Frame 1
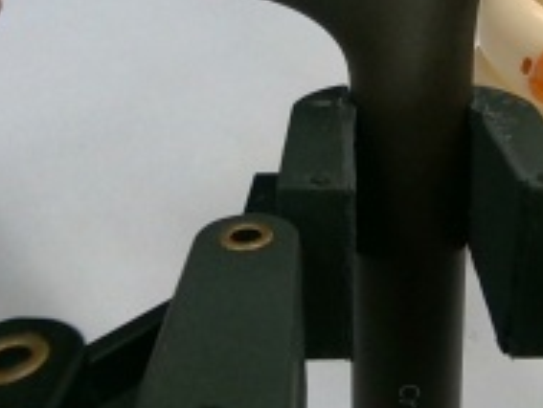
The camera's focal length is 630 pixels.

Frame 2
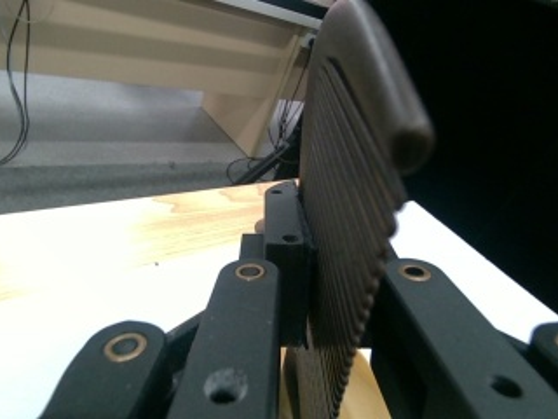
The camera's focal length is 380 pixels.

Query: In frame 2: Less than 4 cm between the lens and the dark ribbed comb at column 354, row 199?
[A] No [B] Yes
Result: A
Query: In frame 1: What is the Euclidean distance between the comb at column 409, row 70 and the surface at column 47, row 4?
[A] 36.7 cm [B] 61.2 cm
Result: A
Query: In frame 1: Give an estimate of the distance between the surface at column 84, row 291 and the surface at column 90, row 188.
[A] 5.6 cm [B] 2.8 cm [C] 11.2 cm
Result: A
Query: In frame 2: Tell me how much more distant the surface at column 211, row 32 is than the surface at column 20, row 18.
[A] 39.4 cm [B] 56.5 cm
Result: A
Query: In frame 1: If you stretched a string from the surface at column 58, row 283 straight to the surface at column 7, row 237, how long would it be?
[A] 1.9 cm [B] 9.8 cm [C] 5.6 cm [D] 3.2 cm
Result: D
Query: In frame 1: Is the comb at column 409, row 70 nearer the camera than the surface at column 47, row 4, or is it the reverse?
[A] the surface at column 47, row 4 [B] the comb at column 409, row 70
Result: B
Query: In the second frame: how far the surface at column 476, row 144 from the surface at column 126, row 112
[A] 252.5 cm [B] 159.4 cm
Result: B
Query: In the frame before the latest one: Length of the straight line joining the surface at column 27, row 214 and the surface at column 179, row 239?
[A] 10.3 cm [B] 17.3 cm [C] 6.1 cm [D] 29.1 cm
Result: C
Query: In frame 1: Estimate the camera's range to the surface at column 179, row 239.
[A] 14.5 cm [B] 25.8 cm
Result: B
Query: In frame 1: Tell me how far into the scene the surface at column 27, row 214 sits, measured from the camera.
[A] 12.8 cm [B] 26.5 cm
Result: B
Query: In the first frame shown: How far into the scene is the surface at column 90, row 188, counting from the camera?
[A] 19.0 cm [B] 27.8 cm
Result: B
